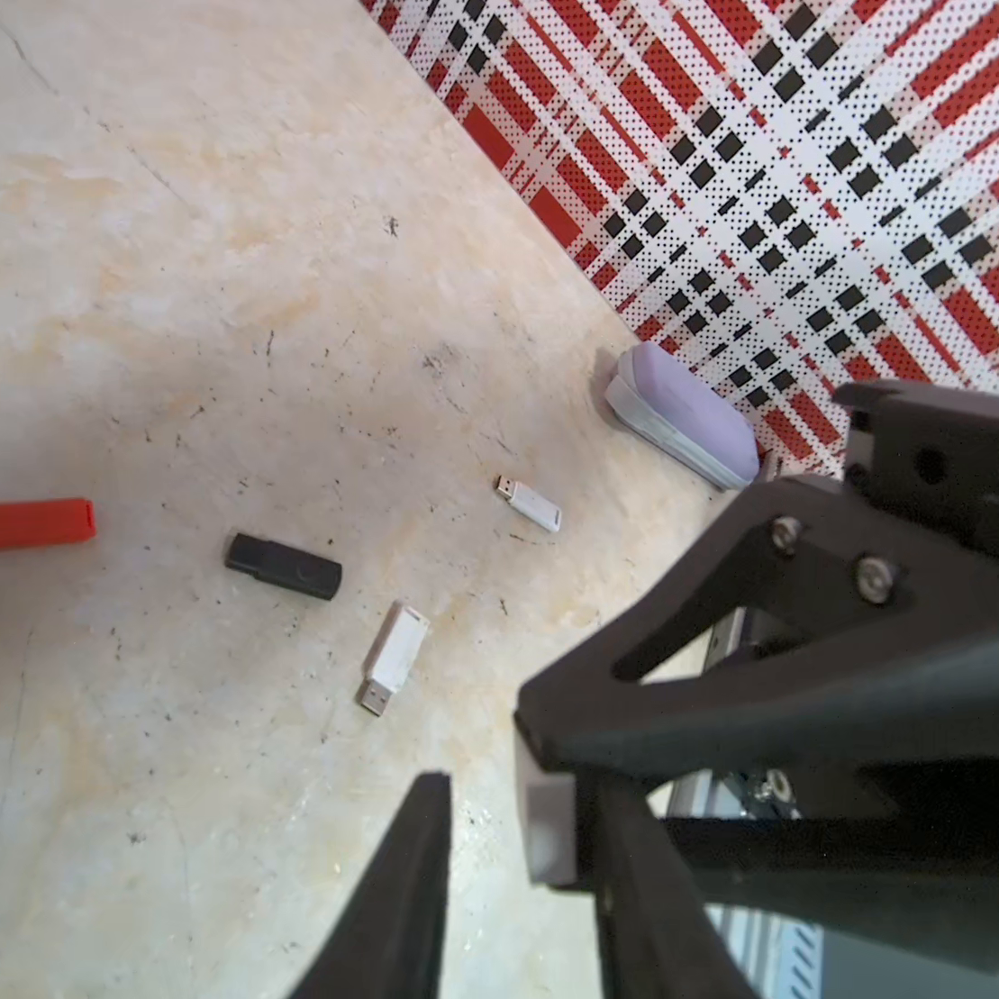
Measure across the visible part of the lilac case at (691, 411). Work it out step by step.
Physical size ~ 7.8 cm
Opposite edges: (662, 451), (709, 387)
Size in the image = sqrt((709 - 662)**2 + (451 - 387)**2) = 79 px
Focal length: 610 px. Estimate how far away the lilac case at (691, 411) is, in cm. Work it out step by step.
Depth = focal length * physical size / size in the image = 610 * 7.8 / 79 = 60.2 cm
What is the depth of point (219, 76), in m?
0.437
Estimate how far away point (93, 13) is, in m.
0.390
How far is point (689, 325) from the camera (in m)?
0.709
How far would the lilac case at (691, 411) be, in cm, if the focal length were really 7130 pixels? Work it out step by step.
Depth = focal length * physical size / size in the image = 7130 * 7.8 / 79 = 704.0 cm
